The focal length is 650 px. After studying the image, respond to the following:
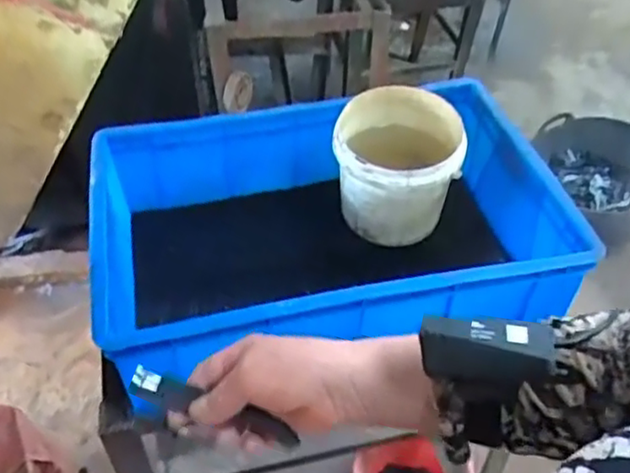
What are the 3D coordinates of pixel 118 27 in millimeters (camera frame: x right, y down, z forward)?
(-348, -371, 1152)

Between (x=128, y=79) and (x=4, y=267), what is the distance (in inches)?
26.41

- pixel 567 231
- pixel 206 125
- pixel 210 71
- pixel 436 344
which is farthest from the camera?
pixel 210 71

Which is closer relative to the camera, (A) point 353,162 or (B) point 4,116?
(A) point 353,162

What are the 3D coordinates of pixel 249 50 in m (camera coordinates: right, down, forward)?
(-0.191, -0.545, 1.899)

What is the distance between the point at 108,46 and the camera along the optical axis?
116.5cm

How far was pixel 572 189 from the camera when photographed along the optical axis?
1810mm

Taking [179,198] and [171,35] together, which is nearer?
[179,198]

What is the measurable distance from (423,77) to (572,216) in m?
1.614

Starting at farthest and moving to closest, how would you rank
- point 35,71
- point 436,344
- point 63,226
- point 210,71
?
point 63,226, point 210,71, point 35,71, point 436,344

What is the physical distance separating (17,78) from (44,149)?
0.554ft

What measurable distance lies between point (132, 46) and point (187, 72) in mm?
154

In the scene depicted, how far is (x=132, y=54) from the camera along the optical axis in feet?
3.988

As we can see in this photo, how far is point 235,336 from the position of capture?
2.080 feet

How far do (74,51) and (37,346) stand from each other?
0.764 metres

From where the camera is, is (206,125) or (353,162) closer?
(353,162)

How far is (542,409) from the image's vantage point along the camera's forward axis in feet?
1.216

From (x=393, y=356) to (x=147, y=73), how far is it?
102.0cm

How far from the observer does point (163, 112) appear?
1.338 meters

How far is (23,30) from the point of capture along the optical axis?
110.0 cm

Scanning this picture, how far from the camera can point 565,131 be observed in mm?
1852

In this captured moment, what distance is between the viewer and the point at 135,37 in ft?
3.982

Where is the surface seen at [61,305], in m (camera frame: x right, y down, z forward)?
(-0.654, 0.178, 1.674)
